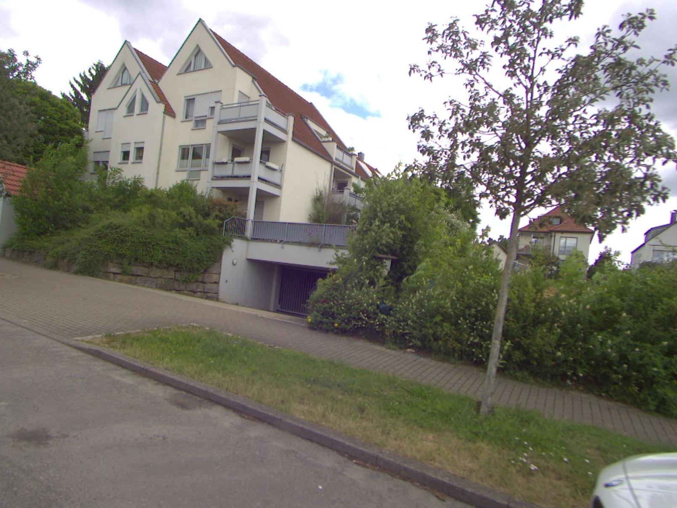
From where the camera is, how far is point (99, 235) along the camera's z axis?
14.4 m

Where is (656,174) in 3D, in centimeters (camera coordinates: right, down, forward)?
(227, -55, 312)

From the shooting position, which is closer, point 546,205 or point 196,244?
point 546,205

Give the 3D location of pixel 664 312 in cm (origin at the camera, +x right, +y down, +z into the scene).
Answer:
(443, 77, 589)

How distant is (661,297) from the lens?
6.35 meters

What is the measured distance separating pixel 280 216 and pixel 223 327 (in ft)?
44.7

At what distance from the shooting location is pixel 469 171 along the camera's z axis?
493 centimetres

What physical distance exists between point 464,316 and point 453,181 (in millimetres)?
3362

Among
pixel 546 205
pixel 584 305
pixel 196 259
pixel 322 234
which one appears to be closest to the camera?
pixel 546 205

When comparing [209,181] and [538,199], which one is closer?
[538,199]

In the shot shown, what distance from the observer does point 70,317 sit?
7.41 m

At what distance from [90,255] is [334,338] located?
10439 millimetres

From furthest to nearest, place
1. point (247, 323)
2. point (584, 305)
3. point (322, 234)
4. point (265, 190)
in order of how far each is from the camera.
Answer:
point (265, 190) → point (322, 234) → point (247, 323) → point (584, 305)

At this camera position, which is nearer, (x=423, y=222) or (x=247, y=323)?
(x=247, y=323)

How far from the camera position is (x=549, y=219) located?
5.24m

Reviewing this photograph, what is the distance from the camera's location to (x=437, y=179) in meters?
4.98

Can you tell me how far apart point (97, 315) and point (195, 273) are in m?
8.96

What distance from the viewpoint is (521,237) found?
456cm

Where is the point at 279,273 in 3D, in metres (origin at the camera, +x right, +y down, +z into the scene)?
(-3.04, 0.94, 21.09)

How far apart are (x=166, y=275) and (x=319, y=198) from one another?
10.9 meters

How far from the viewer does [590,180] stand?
11.2 ft

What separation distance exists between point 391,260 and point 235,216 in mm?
10311

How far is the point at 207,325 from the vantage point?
7.99 meters
